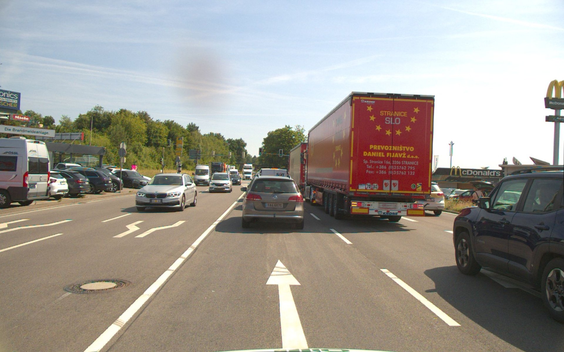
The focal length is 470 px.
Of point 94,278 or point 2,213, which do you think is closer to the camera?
point 94,278

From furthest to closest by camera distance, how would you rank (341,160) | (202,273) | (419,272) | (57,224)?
(341,160), (57,224), (419,272), (202,273)

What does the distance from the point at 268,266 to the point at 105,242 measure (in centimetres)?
439

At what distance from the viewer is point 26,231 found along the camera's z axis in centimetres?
1202

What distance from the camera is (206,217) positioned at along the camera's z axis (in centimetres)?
1610

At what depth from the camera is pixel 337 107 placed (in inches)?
685

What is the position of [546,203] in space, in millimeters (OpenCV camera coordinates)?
(3432, 385, 6268)

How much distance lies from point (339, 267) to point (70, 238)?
6.60 m

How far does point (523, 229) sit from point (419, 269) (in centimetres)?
219

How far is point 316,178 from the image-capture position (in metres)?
23.5

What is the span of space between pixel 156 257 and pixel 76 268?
138 cm

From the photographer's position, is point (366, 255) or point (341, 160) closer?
point (366, 255)

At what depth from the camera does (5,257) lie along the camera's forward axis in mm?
8380

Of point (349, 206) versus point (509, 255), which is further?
point (349, 206)

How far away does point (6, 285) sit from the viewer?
6.27 meters

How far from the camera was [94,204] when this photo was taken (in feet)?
71.9

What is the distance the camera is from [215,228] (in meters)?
13.0

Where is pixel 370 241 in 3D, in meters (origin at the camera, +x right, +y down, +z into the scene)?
(1.98, 1.54, 11.27)

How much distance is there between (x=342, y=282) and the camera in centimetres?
678

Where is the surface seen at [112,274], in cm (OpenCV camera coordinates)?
(-261, 145, 711)

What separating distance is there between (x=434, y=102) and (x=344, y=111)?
3016 millimetres

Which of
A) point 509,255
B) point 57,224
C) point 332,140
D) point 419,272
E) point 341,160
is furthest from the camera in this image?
point 332,140

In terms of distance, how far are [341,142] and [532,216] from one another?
35.4 feet
